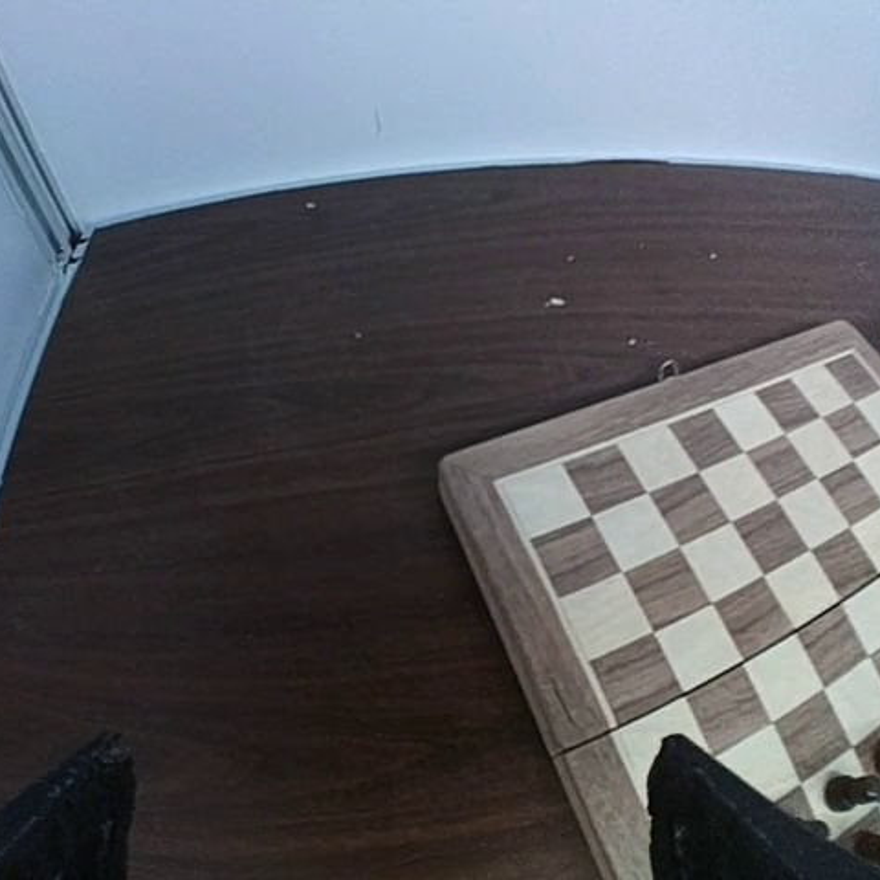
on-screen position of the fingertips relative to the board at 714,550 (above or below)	Below
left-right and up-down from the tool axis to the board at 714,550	Right by 5.6 in, down by 2.1 in
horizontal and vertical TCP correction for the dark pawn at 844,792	Right by 7.0 in, down by 4.1 in
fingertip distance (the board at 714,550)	8.3 in
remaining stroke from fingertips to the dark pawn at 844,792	1.6 in
